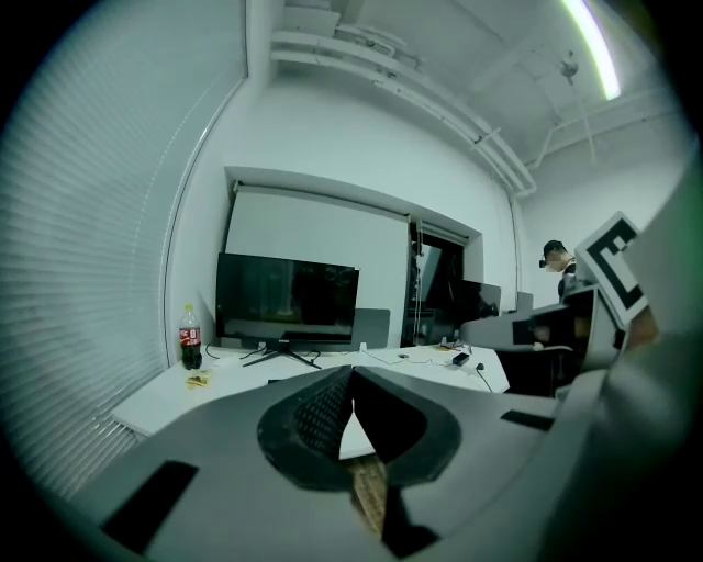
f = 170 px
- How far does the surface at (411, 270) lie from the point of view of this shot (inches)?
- 56.1in
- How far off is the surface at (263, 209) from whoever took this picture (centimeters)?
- 95.5cm
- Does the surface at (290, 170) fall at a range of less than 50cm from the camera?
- no
